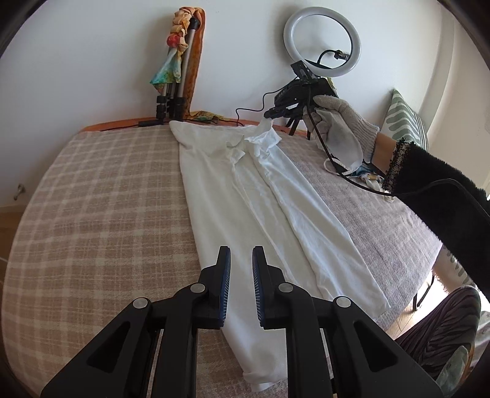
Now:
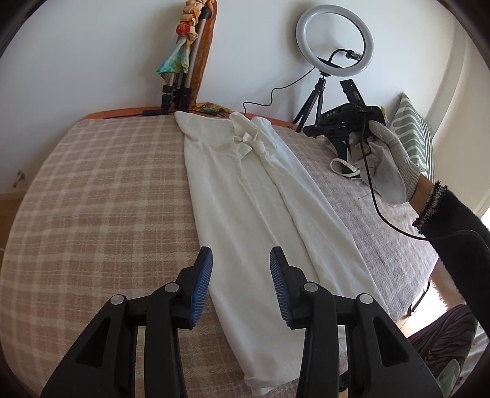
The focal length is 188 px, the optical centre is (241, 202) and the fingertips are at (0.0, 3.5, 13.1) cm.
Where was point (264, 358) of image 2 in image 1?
[262, 353]
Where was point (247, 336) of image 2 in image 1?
[244, 333]
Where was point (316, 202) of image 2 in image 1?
[310, 201]
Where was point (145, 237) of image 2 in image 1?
[144, 241]
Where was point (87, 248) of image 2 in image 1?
[88, 253]
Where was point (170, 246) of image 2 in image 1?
[168, 248]
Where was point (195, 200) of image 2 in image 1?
[191, 204]
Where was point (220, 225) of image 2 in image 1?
[215, 227]
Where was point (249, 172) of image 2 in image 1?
[242, 176]
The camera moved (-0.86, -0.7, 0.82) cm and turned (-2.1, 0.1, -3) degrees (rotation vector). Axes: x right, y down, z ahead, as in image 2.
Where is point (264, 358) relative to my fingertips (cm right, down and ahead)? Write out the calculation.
Same point in image 1: (262, 353)
Lens distortion: too large to triangulate
Depth by eye ~ 13.0 cm
Right of the camera ~ 2.1 cm
Down from the camera ~ 14.6 cm
From the fingertips = (right, down, depth) - fingertips = (2.1, 14.6, 13.0) - (0.0, 3.5, 13.1) = (2.1, 11.1, -0.1) cm
If I closed now, would that point be between the fingertips? no
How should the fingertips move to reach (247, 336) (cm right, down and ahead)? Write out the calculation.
Same point in image 1: (244, 333)
Lens distortion: too large to triangulate
Depth by eye ~ 14.3 cm
Right of the camera ~ 0.5 cm
Down from the camera ~ 12.6 cm
From the fingertips = (right, down, depth) - fingertips = (0.5, 12.6, 14.3) - (0.0, 3.5, 13.1) = (0.5, 9.1, 1.2) cm
If I closed now, would that point be between the fingertips? no
